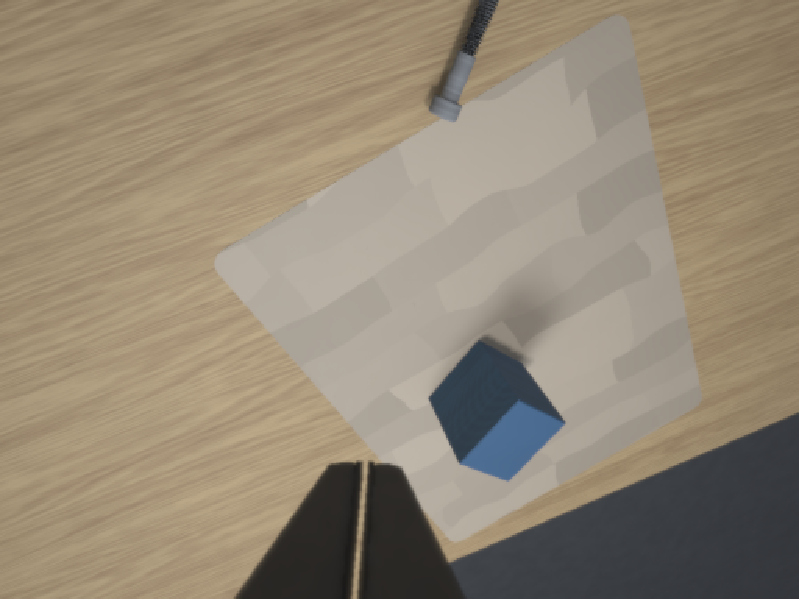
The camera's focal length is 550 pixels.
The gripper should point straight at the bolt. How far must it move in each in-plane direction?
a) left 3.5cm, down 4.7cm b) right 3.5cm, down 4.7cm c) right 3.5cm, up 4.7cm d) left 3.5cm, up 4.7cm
c
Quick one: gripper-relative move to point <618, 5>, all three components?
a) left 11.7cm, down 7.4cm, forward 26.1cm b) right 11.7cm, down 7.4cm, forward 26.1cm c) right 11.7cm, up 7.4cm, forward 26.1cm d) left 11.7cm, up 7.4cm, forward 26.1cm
c
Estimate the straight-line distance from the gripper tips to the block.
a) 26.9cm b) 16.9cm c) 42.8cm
a
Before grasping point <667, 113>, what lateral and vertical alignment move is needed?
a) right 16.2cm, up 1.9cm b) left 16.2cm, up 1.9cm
a
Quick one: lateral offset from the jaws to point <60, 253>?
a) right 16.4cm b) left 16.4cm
b
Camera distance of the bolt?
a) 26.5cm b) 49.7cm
a
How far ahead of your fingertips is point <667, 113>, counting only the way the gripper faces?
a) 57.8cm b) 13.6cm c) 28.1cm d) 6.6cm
c
